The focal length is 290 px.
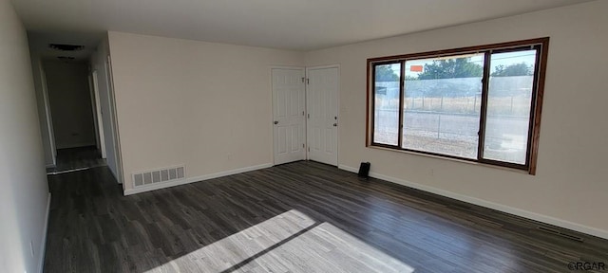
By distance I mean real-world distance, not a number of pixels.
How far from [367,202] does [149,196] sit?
10.4 feet

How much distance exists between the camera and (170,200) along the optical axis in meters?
4.18

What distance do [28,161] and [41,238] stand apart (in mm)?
755

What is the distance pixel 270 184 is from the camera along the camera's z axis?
490 cm

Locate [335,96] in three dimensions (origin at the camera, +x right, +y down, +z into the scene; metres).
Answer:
(0.62, -0.79, 5.73)

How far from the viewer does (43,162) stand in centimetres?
400

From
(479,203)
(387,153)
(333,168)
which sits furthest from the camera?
(333,168)

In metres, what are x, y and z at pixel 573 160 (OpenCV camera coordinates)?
(2.87, 0.26, 3.13)

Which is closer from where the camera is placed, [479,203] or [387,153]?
[479,203]

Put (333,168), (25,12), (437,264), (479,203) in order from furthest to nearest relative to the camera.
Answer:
(333,168) → (479,203) → (25,12) → (437,264)

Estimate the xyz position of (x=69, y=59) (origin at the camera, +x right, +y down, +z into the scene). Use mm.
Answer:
(-5839, -1930, 7320)

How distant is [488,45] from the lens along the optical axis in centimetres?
361

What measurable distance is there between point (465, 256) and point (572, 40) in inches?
97.9

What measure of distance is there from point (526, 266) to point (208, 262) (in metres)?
2.77

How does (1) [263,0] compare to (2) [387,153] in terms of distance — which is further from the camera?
(2) [387,153]

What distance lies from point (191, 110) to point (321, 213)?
279cm

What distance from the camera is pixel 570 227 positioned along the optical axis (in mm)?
3182

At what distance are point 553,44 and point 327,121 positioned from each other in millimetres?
3669

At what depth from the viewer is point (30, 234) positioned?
2324 millimetres

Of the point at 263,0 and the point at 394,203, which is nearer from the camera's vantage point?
the point at 263,0

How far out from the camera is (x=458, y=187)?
4.09 meters

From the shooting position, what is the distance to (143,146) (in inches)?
177

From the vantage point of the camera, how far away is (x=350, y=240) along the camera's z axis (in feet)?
9.82
